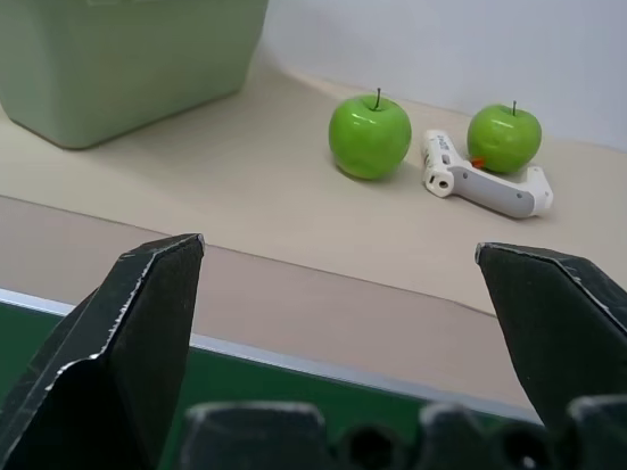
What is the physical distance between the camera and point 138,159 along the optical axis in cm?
36.7

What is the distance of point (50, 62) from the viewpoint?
0.305 meters

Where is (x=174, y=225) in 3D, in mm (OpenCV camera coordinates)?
(-97, -6, 313)

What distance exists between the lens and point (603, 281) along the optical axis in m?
0.071

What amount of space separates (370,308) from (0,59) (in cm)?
32.9

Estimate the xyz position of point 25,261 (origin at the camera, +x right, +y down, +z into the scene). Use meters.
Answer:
(-0.170, 0.015, 0.263)

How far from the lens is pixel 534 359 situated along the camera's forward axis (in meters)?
0.083

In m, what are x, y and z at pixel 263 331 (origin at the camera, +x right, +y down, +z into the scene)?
(-0.029, 0.055, 0.258)

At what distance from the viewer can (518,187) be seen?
408mm

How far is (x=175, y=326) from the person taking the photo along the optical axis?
0.082 metres

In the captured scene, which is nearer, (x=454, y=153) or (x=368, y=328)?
(x=368, y=328)

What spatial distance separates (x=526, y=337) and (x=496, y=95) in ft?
1.833

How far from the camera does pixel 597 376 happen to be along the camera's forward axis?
0.066 metres

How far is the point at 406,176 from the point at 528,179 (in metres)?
0.118

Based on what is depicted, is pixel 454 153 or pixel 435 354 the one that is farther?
pixel 454 153

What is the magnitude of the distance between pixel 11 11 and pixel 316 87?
1.121 feet

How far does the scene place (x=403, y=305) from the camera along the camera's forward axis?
0.982ft

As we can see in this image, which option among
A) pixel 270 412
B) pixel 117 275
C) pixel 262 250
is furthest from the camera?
pixel 262 250

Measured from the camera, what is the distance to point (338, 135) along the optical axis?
39.2 centimetres

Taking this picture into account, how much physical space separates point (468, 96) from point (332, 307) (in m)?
0.413

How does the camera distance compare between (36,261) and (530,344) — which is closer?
(530,344)

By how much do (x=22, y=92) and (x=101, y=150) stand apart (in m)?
0.069

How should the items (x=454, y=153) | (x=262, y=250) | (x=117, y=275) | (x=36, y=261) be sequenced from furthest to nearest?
(x=454, y=153) > (x=262, y=250) > (x=36, y=261) > (x=117, y=275)
